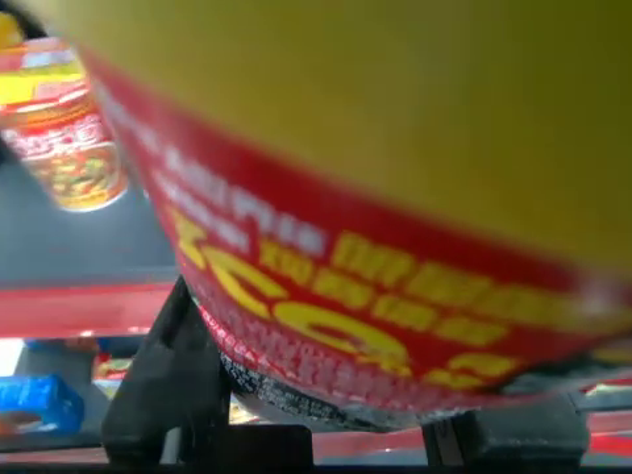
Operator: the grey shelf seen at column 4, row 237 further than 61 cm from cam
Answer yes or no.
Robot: no
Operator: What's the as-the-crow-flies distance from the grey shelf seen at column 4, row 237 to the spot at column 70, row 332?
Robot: 8.6 cm
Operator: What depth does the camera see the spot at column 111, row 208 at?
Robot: 33.2 cm
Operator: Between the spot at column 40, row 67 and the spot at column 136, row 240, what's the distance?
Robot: 12.9 cm
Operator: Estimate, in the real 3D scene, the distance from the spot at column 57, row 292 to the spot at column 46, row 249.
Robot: 3.7 cm
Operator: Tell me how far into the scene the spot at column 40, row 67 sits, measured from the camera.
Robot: 26.8 cm
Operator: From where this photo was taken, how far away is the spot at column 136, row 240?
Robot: 31.5 cm
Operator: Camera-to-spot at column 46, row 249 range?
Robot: 30.2 cm
